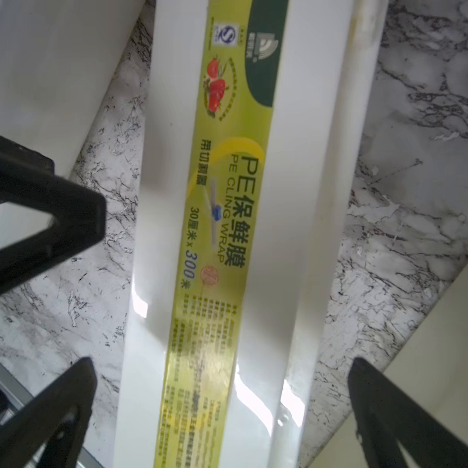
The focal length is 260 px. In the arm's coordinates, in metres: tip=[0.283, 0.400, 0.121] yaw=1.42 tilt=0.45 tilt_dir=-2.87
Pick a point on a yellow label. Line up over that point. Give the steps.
Yellow label: at (222, 226)
Where the gripper would land: (231, 362)
Offset right in the image ≈ -0.004 m
Offset up in the image ≈ 0.051 m
Image right, in the arm's axes = (cos(yaw), sin(yaw)) = (cos(1.42), sin(1.42)) = (0.150, 0.989)
Image up, in the arm's axes = (-sin(yaw), cos(yaw)) = (-0.989, 0.150)
Move = offset right * image right + offset up * image up = -0.004 * (0.150, 0.989) + 0.051 * (-0.989, 0.150) = (-0.051, 0.004) m
New position = tip + move = (0.283, 0.400) + (-0.051, 0.004) = (0.232, 0.404) m
Length of the move = sqrt((-0.051)^2 + 0.004^2) = 0.051 m
Lined up before moving (within 0.02 m)? 0.051 >= 0.02, so no
